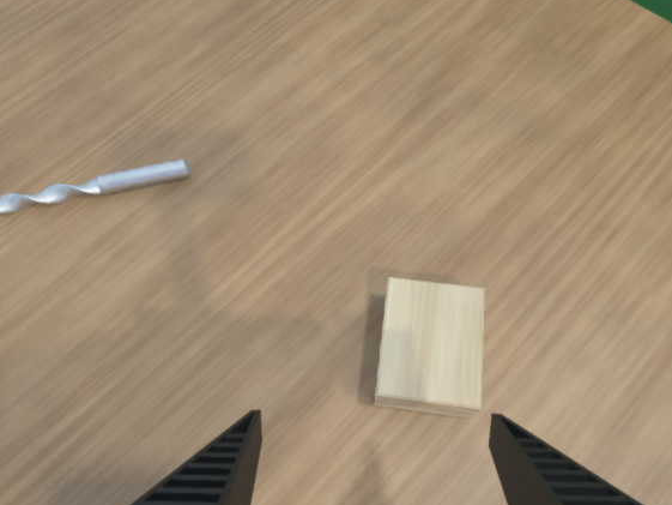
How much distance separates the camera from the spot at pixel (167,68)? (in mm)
341
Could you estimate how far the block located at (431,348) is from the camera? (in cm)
23.2
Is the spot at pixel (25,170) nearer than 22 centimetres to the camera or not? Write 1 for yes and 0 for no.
0
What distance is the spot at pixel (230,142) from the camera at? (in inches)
12.4
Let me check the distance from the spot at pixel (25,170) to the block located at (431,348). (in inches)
9.9
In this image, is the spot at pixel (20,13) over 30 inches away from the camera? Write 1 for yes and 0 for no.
0
